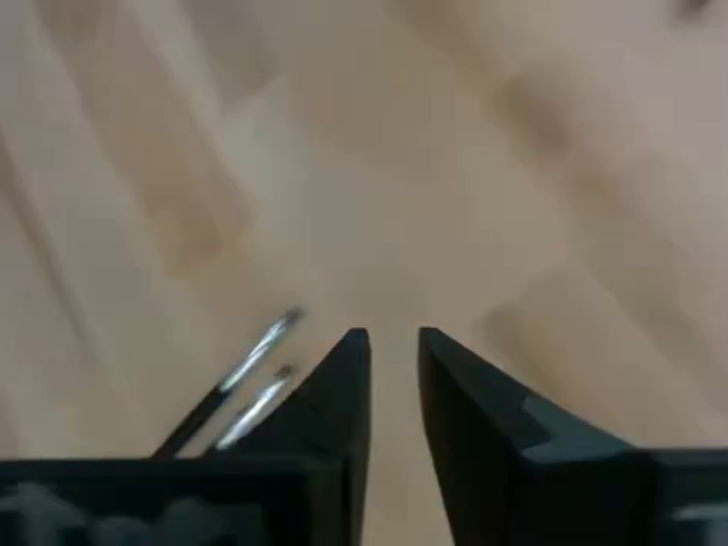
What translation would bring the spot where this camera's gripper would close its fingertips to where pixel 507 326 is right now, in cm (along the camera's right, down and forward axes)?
(3.8, 0.0, 5.2)

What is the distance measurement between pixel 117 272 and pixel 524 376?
16.3cm

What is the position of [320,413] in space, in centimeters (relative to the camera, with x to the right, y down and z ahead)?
(-0.6, 1.9, 6.8)

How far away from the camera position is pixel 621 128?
6.49 inches

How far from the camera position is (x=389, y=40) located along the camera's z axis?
0.19m

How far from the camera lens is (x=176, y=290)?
194 millimetres

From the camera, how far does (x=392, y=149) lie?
0.18m

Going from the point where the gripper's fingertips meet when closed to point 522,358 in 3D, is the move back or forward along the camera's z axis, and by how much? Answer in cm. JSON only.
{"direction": "forward", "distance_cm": 4.9}

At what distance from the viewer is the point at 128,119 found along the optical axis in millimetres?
217

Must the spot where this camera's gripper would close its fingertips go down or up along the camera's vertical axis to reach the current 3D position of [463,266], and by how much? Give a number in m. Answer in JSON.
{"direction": "up", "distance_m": 0.020}

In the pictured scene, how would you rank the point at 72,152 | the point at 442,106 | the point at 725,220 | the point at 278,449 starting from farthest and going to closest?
the point at 72,152 > the point at 442,106 > the point at 725,220 > the point at 278,449

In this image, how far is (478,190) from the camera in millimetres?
173

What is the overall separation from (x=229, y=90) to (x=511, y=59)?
114 mm

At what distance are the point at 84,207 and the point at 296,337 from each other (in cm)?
11.8

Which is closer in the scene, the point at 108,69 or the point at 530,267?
the point at 530,267

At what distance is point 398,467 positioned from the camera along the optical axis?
0.16 metres

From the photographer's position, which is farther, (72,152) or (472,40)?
(72,152)

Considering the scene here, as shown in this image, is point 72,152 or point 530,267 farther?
point 72,152

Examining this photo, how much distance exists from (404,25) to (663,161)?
0.351ft

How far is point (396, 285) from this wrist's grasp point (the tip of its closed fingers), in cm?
6.5

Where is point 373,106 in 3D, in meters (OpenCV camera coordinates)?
(0.004, -0.064, 0.189)

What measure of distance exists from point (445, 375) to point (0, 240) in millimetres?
230

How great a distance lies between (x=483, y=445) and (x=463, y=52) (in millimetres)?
158

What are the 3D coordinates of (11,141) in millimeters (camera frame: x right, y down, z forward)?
(-171, -63, 232)

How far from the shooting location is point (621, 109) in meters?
0.17

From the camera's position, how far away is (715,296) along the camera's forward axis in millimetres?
149

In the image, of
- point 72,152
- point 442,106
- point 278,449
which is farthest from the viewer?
point 72,152
